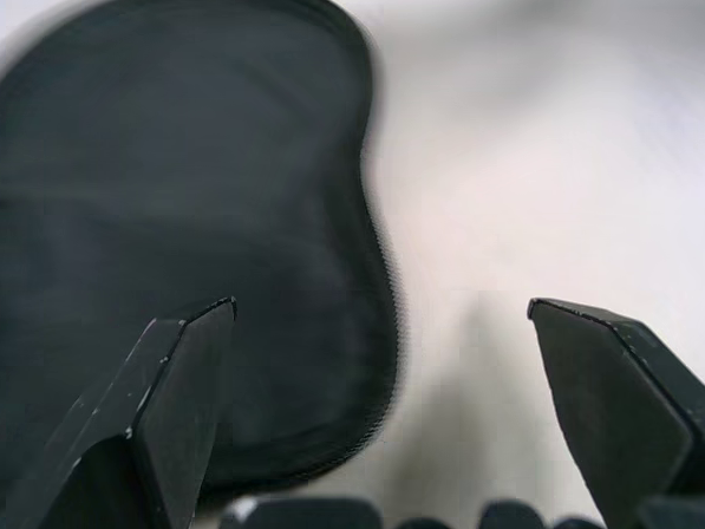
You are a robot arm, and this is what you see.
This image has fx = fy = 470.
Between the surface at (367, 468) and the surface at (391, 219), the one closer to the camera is the surface at (367, 468).
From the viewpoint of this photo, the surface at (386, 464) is 4.6 inches away.
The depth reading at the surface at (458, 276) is 5.9 inches.
